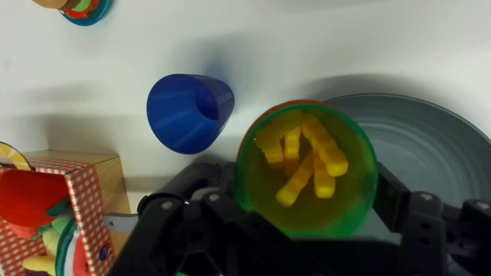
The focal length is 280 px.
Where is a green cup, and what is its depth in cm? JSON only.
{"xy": [317, 217], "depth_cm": 17.5}
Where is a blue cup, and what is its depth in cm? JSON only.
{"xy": [190, 102], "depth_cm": 34.2}
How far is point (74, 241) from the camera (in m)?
0.361
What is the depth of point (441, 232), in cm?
9.0
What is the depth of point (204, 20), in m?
0.314
